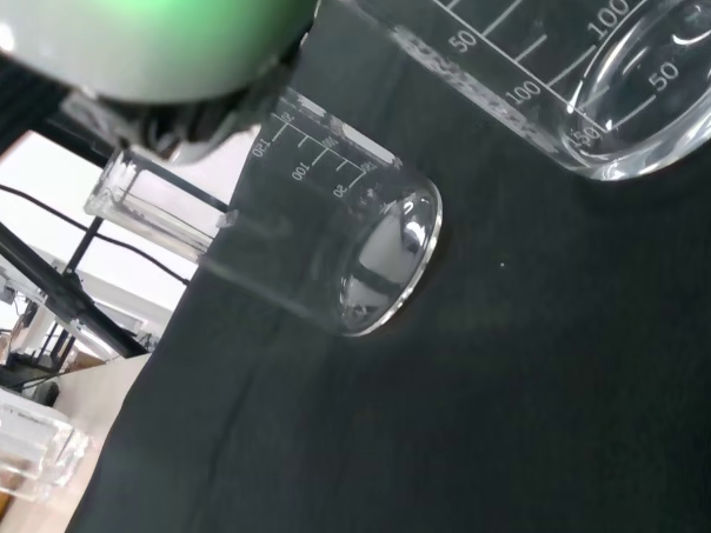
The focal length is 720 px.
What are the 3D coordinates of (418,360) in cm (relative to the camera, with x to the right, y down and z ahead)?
(1.8, 2.7, 20.9)

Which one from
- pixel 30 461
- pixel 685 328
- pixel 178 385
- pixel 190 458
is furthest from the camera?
pixel 30 461

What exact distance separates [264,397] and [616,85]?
0.20 m

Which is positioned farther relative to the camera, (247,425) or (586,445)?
(247,425)

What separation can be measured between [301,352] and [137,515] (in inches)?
5.92

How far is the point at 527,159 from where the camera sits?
21.1 centimetres

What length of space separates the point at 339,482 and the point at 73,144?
0.62m

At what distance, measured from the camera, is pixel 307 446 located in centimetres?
24.3

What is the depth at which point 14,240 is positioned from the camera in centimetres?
64.2

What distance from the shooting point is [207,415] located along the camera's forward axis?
1.144 ft

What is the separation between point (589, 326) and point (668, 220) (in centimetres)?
2.8

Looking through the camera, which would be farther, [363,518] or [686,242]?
[363,518]

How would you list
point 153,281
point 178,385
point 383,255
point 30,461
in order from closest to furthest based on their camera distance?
point 383,255 < point 178,385 < point 30,461 < point 153,281

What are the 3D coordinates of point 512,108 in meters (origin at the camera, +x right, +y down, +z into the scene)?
(0.035, -0.035, 0.161)

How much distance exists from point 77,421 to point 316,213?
529 millimetres

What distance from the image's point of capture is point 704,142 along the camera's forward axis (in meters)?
0.15

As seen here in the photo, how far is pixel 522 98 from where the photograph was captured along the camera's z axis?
0.513 feet

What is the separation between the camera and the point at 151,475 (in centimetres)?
37.8

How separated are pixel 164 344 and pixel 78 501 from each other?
12.1cm

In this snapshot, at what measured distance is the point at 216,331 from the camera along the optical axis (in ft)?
1.35

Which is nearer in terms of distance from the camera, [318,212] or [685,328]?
[685,328]

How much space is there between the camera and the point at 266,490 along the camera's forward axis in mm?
253

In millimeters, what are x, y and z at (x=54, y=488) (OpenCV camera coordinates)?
(-239, 177, 580)
